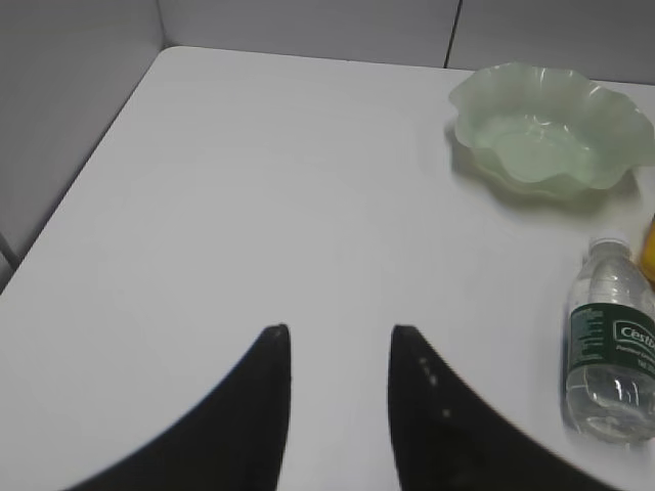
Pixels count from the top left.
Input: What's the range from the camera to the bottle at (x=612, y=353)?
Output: Approx. 326 mm.
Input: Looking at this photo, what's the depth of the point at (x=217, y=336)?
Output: Approx. 400 mm.
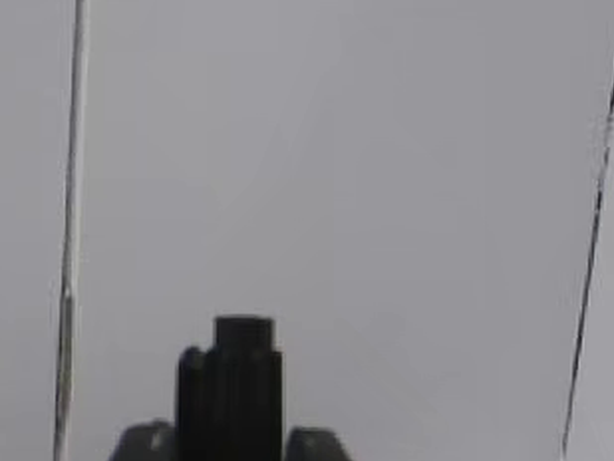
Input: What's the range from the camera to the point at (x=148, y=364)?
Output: Approx. 347 mm.
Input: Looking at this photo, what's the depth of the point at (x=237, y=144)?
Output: Approx. 373 mm.
